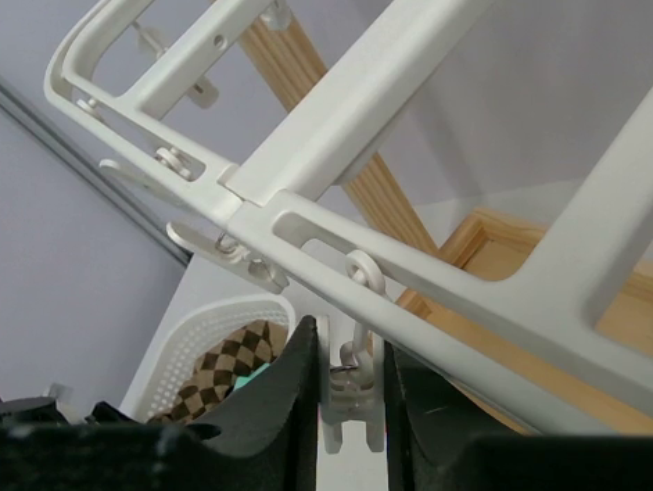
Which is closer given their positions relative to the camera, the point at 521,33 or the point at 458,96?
the point at 521,33

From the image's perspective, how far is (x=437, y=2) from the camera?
0.167 metres

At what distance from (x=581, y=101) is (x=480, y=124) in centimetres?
11.9

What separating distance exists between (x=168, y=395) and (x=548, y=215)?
569mm

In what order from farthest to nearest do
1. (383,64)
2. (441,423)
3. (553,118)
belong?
1. (553,118)
2. (383,64)
3. (441,423)

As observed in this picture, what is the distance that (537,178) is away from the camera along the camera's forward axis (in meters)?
0.708

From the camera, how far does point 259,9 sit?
0.758 feet

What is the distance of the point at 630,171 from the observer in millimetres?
108

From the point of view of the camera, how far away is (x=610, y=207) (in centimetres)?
10.6

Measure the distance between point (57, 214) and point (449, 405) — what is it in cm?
94.5

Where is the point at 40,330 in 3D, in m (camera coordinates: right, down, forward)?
(-0.443, 0.133, 0.863)

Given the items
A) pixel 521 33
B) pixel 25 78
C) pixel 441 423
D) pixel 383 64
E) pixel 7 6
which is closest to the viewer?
pixel 441 423

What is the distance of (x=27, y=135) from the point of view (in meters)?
0.887

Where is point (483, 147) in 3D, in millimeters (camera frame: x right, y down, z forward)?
(204, -126, 696)

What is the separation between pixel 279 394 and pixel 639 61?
23.88 inches

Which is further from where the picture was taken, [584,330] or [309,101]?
[309,101]

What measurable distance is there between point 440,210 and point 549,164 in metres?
0.168

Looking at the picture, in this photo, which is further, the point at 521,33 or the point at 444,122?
the point at 444,122

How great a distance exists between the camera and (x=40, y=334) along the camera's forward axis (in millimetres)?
862

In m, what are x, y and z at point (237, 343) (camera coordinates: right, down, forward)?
(-0.121, 0.135, 0.752)

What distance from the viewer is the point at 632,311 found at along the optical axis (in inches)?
21.08

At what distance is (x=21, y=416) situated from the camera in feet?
1.574

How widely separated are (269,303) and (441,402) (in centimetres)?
66.1
